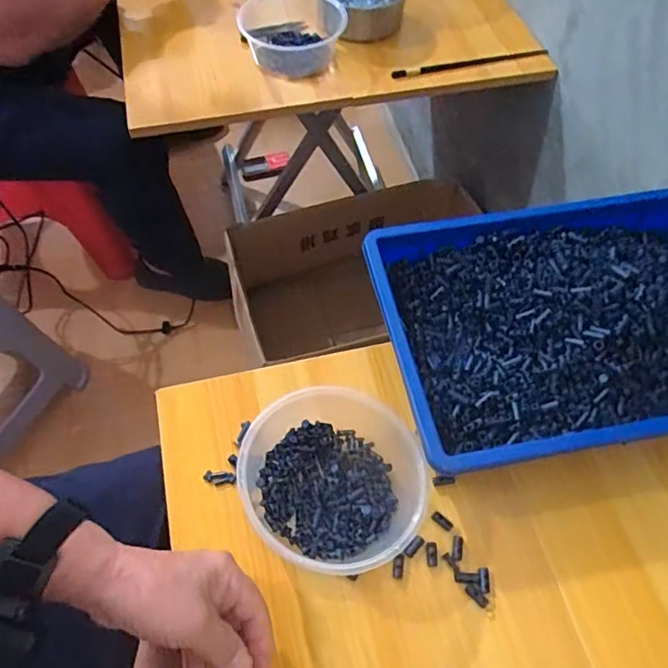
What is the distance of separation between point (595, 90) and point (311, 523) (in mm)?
669

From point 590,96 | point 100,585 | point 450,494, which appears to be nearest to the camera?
point 100,585

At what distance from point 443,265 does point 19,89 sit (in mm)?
728

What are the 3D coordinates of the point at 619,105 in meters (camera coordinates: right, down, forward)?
(0.358, -0.287, 0.714)

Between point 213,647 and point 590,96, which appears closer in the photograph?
point 213,647

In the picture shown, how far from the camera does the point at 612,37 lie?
69.9 centimetres

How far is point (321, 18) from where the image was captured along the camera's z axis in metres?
0.837

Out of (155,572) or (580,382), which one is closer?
(155,572)

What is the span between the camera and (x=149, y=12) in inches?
36.56

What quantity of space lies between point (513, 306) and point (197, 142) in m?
1.121

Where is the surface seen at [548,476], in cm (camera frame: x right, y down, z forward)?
(18.5, 12.4, 48.2)

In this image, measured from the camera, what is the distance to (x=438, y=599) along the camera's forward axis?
16.97 inches

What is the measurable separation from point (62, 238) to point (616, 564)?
134.3 centimetres

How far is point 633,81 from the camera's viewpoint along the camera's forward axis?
0.687m

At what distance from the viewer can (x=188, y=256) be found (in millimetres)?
1142

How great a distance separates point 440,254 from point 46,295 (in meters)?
0.918

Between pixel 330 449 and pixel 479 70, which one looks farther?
pixel 479 70

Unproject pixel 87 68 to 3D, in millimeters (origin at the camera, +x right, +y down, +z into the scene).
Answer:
(-528, -566, 1153)

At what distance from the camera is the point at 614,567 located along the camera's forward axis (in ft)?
1.478

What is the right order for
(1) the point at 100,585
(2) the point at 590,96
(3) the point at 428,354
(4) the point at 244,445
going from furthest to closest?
(2) the point at 590,96
(3) the point at 428,354
(4) the point at 244,445
(1) the point at 100,585

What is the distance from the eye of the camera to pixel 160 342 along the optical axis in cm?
114.2

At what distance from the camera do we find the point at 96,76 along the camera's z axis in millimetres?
1172

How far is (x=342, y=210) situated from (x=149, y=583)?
87.5 cm
